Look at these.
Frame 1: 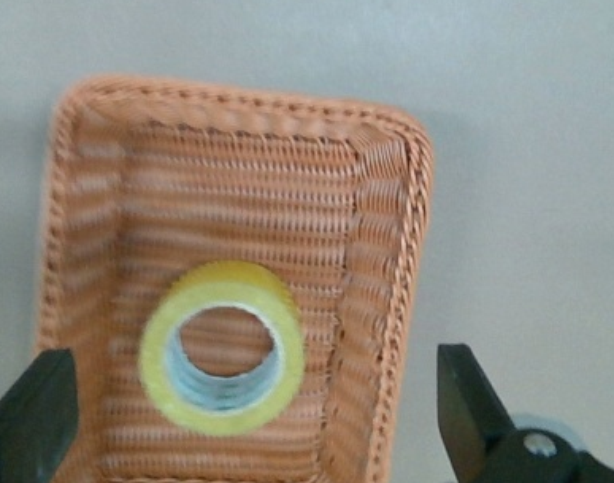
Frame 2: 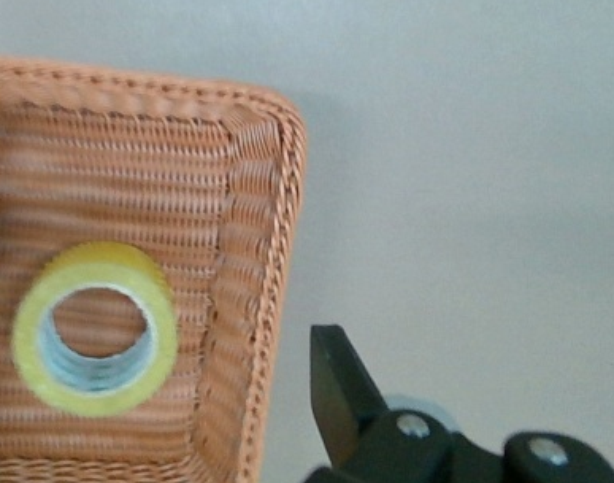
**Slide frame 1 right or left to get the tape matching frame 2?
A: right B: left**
B

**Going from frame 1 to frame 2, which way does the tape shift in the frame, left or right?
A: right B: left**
B

